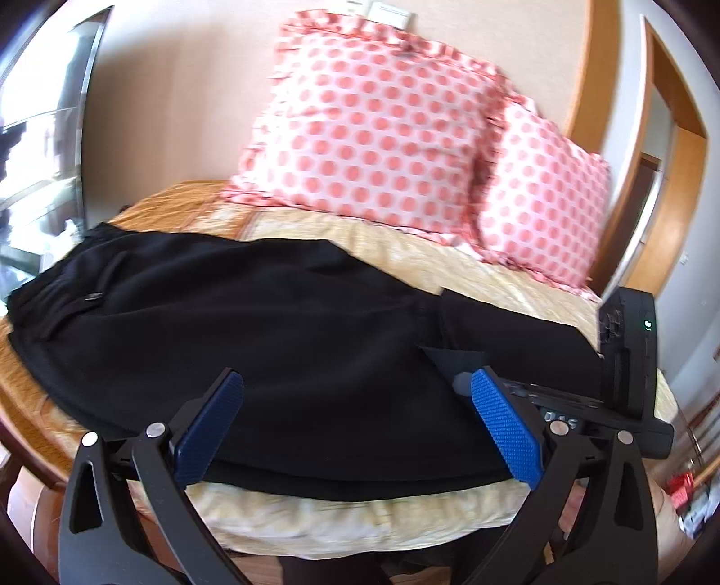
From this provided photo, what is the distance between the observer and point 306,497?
12.4cm

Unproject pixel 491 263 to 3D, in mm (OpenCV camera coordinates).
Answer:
(267, -65, 512)

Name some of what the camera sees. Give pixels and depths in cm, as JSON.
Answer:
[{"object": "black pants", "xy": [252, 333], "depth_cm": 20.7}, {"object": "yellow bedspread", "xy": [342, 522], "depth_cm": 11.7}]

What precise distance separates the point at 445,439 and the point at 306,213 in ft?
1.403

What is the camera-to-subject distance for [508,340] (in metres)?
0.286

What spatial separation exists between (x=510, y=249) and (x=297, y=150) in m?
0.477

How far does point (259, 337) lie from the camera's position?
207 millimetres

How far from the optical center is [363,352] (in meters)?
0.227

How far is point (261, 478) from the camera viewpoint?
0.124 meters

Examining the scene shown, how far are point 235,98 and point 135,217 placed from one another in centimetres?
35.6

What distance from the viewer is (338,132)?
16.95 inches

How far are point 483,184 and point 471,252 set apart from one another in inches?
7.70

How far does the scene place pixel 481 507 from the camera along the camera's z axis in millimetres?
134

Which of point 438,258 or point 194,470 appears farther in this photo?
point 438,258

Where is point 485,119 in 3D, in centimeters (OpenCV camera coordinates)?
(27.1, -37.9, 46.2)

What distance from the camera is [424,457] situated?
0.157 meters

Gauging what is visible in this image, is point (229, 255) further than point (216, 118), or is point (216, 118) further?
point (216, 118)

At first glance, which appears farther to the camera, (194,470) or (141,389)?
(141,389)
